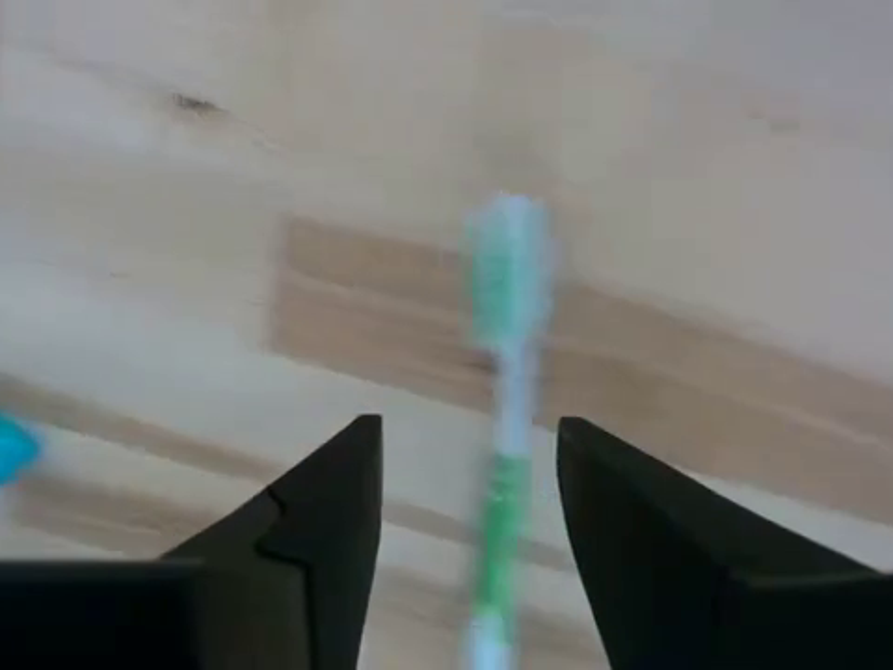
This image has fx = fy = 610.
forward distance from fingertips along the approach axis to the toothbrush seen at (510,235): 44 millimeters
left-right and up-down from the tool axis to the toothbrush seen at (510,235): right by 12 millimeters, up by 29 millimeters
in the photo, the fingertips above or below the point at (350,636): above
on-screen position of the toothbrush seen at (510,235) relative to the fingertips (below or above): above
